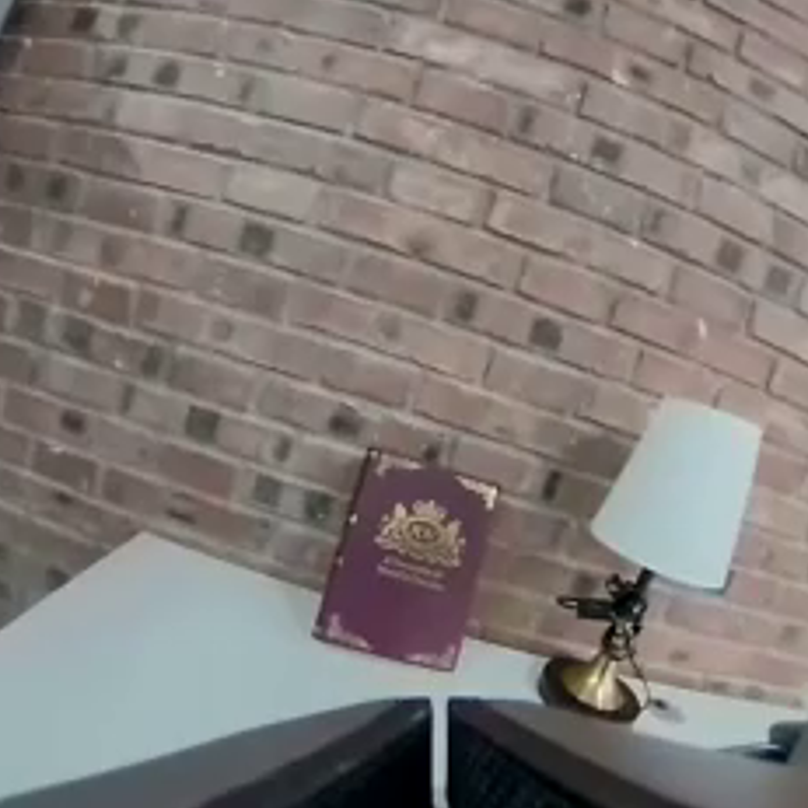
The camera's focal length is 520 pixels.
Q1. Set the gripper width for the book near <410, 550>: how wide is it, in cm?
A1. 16.0 centimetres

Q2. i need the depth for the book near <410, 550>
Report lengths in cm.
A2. 57.3 centimetres

